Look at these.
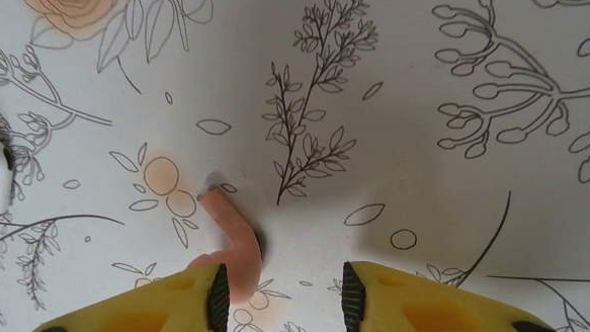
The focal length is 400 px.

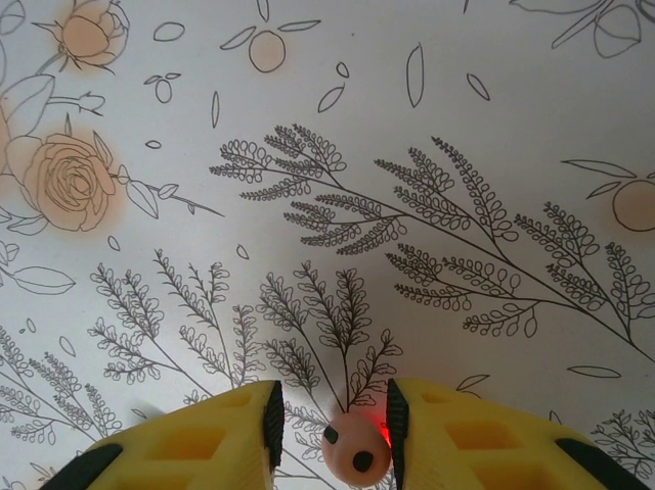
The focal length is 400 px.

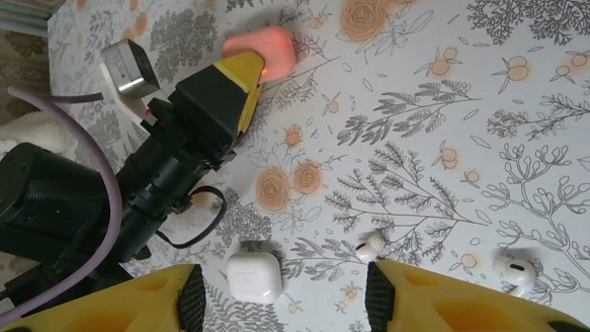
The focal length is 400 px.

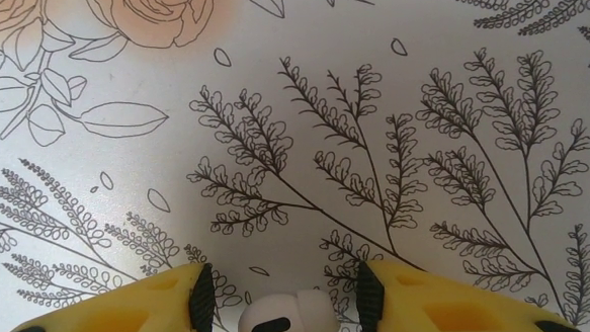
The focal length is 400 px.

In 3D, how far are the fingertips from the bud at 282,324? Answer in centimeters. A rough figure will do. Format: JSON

{"estimate_cm": 1}

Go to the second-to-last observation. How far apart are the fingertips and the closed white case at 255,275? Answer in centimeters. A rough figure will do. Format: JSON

{"estimate_cm": 27}

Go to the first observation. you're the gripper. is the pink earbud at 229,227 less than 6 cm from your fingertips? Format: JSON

{"estimate": true}

